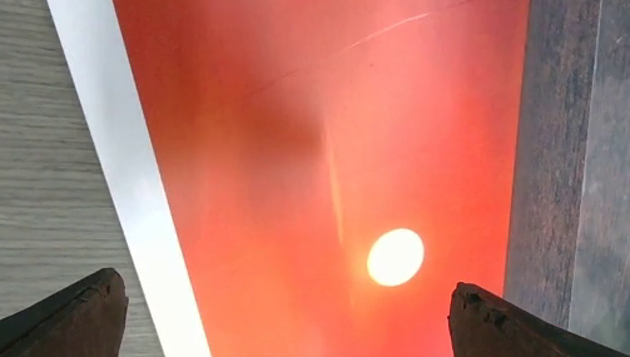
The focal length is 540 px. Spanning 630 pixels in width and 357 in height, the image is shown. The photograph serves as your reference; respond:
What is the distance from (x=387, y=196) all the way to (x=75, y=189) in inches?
4.35

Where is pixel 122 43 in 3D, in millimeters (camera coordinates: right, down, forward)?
(-57, -40, 161)

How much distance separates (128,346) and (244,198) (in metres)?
0.08

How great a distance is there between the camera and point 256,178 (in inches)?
7.45

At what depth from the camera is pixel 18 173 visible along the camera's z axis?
17.0 cm

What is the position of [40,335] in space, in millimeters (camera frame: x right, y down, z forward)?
(-51, 29, 96)

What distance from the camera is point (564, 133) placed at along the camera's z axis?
0.22 m

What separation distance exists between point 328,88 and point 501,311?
9.7 centimetres

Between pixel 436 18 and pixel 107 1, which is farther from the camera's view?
pixel 436 18

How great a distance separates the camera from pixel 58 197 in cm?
17.6

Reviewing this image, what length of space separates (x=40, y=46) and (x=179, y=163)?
53mm

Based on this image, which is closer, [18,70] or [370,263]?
[18,70]

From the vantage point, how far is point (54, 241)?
181 mm

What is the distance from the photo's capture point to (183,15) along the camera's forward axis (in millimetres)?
163

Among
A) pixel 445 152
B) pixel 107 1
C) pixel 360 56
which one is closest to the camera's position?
pixel 107 1

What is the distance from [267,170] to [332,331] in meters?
0.08

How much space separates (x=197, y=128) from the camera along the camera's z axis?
17.7 centimetres

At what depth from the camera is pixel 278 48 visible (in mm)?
174

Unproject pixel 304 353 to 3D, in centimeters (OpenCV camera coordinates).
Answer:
(-0.4, 7.5, 22.6)

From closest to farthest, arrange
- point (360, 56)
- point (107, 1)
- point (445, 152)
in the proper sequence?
1. point (107, 1)
2. point (360, 56)
3. point (445, 152)

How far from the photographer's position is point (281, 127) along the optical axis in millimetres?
184

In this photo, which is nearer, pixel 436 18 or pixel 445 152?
pixel 436 18

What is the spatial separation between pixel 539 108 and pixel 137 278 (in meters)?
0.16
